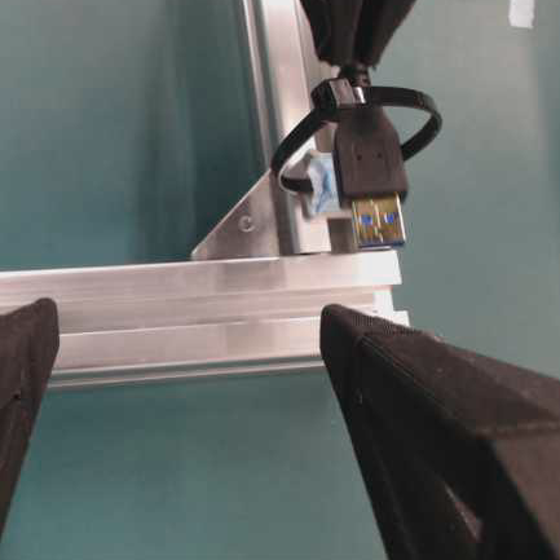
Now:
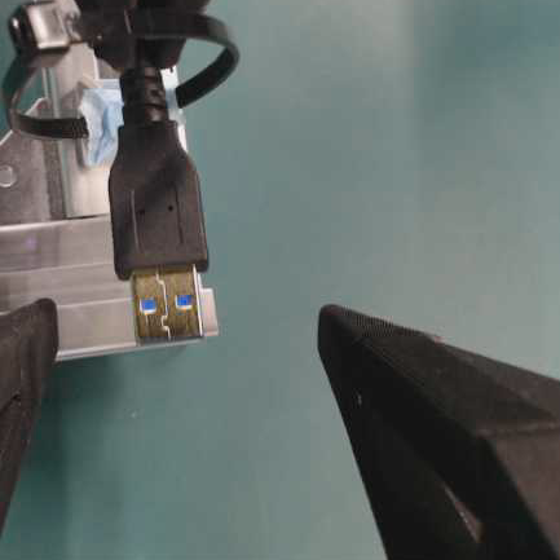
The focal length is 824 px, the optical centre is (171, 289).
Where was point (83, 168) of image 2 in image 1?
[307, 218]
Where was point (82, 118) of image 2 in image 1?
[308, 179]
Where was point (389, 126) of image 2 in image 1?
[532, 200]
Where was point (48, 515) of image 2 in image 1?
[266, 499]
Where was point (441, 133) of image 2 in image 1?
out of view
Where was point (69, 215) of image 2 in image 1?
[295, 252]
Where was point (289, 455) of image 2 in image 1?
hidden
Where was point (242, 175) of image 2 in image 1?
[414, 236]
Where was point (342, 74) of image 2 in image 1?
[491, 159]
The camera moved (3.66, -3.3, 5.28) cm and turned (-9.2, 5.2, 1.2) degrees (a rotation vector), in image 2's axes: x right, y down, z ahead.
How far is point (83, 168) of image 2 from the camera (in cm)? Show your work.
Match in image 1: (307, 218)
Lens distortion: small
With the camera's turn undone = (307, 218) rotated by (9.2, -5.2, -1.2) degrees = (231, 81)
Shift in x = 231 - 83 = 148 px
Pixels from centre = 231 - 171 = 60 px
Depth = (focal length * move right - pixels from centre * move ahead) / shift = (824 * 3.66 - 60 * 5.28) / 148 = (3015.84 - 316.8) / 148 = 2699.04 / 148 = 18.2 cm
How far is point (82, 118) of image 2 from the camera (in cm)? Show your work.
Match in image 1: (308, 179)
Lens distortion: small
With the camera's turn undone = (308, 179) rotated by (9.2, -5.2, -1.2) degrees = (232, 40)
Shift in x = 232 - 82 = 150 px
Pixels from centre = 232 - 171 = 61 px
Depth = (focal length * move right - pixels from centre * move ahead) / shift = (824 * 3.66 - 61 * 5.28) / 150 = (3015.84 - 322.08) / 150 = 2693.76 / 150 = 18.0 cm
